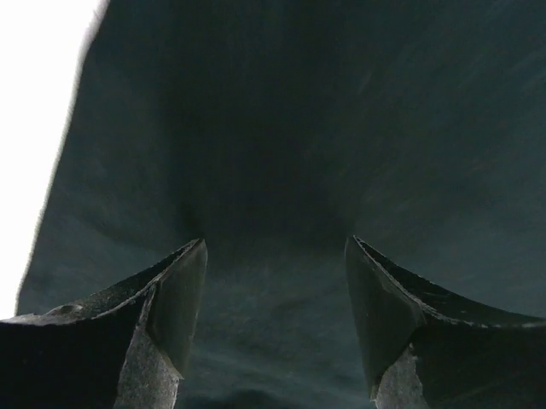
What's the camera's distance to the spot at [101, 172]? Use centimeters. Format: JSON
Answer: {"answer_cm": 13.7}
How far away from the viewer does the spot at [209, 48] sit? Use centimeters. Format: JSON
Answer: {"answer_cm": 11.8}
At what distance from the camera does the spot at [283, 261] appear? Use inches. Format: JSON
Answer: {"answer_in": 6.4}
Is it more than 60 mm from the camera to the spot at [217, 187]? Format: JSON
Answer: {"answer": true}
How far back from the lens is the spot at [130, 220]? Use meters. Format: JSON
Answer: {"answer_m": 0.148}
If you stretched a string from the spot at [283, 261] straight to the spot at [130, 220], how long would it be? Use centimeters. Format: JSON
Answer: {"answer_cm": 7.3}
